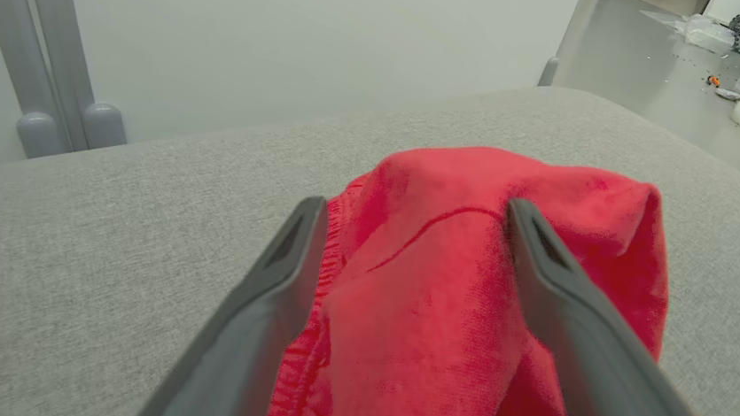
Input: Now determine: point [154, 75] or point [399, 35], which is farther from the camera?
Output: Point [399, 35].
Input: Which one is more distant from the lens: point [546, 96] or point [208, 80]?
Output: Point [208, 80].
Input: Which has the lower depth value, point [1, 328] or point [576, 404]?
Output: Point [576, 404].
